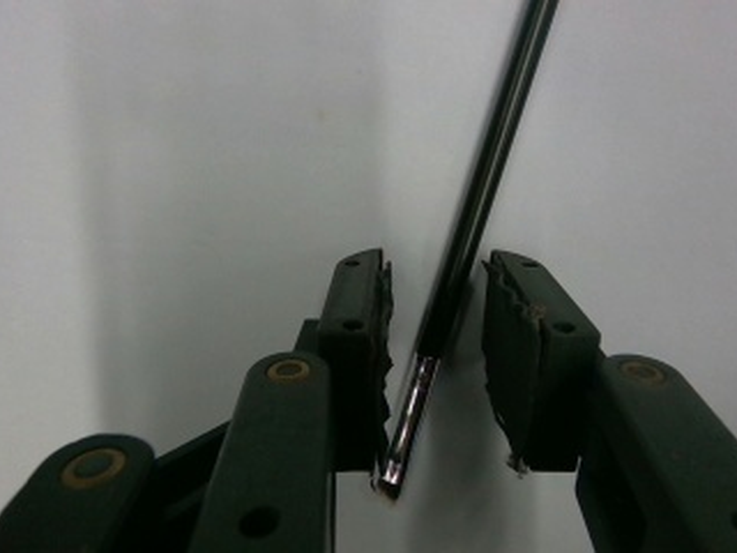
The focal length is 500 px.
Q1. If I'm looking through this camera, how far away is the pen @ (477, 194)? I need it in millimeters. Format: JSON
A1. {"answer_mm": 104}

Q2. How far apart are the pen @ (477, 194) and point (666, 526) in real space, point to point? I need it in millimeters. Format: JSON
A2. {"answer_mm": 71}

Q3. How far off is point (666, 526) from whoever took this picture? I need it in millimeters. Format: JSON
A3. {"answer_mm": 47}

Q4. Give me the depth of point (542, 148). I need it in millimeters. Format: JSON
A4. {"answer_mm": 104}

